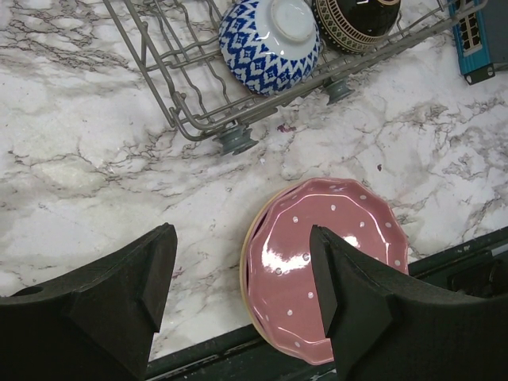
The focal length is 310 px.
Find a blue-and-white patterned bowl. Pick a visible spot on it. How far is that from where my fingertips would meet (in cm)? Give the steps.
Where the fingertips would meet: pixel (242, 233), depth ≈ 14.9 cm
Blue-and-white patterned bowl: pixel (268, 37), depth ≈ 29.8 cm
Ahead = object depth − fingertip depth = 29.8 − 14.9 = 14.9 cm
Right of the fingertips ≈ 1.8 cm
Down from the fingertips ≈ -17.0 cm
Straight-line distance = √(ahead² + right² + down²) = √(14.9² + 1.8² + (-17.0)²) = 22.7 cm
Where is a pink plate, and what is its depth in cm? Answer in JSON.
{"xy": [337, 204], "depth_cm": 35.2}
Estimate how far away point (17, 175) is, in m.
0.272
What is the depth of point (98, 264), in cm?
9.5
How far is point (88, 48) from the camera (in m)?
0.298
